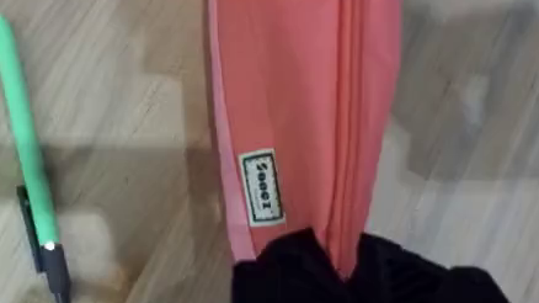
* **longest extent of the white label:** 3.5 cm
* **the white label camera depth:** 20.8 cm
